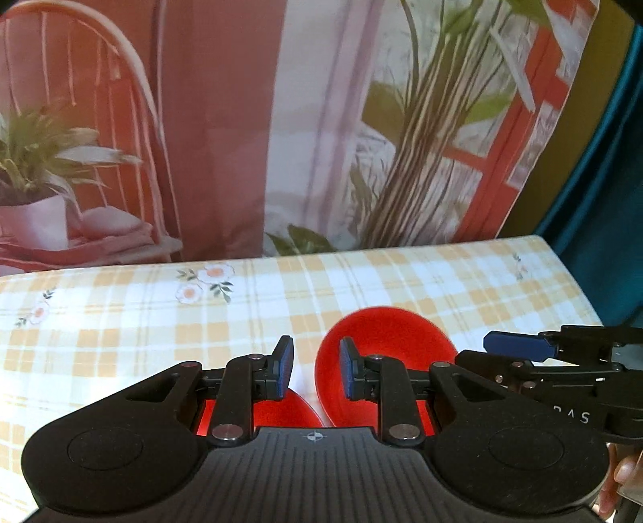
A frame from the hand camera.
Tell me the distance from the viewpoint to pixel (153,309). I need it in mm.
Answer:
Depth: 260 mm.
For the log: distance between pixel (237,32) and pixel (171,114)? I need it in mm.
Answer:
Estimated: 103 mm.
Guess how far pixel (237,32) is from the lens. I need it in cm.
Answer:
That's 19.5 cm.
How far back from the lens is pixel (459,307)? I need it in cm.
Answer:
I'd estimate 31.5 cm.
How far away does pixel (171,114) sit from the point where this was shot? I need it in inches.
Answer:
Maybe 9.5 in.
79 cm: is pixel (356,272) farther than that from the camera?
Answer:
No
